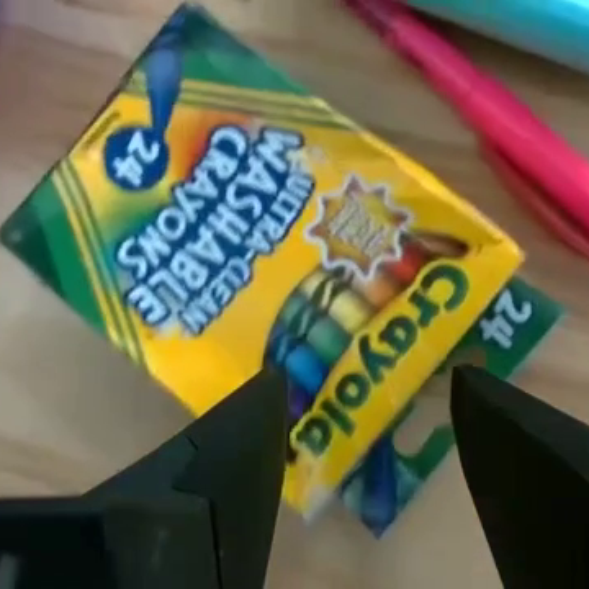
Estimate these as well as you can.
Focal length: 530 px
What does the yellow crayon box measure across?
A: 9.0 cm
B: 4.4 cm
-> A
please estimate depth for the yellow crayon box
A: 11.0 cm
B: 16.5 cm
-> A
